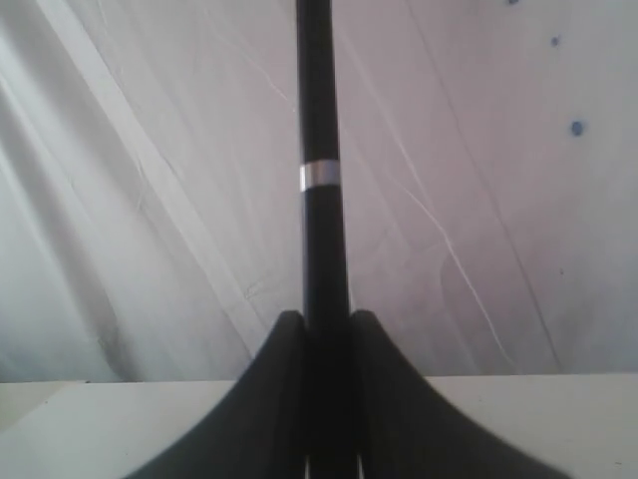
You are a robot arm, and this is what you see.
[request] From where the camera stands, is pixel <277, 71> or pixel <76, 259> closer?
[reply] Pixel <277, 71>
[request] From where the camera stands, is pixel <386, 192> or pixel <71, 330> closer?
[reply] Pixel <386, 192>
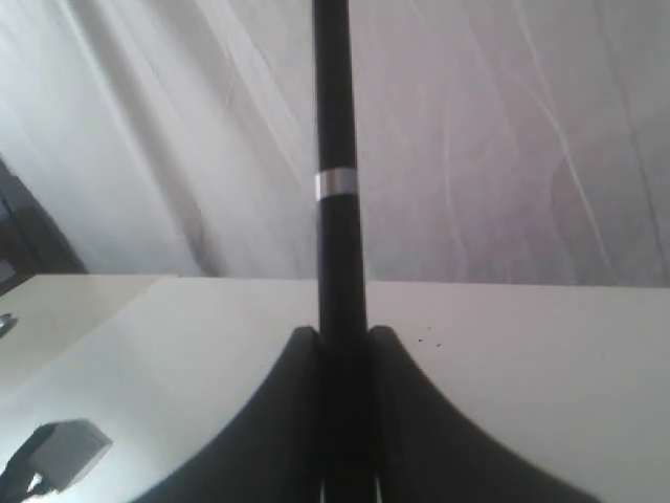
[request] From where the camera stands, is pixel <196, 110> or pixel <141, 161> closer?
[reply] Pixel <196, 110>
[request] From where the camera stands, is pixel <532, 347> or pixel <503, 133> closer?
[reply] Pixel <532, 347>
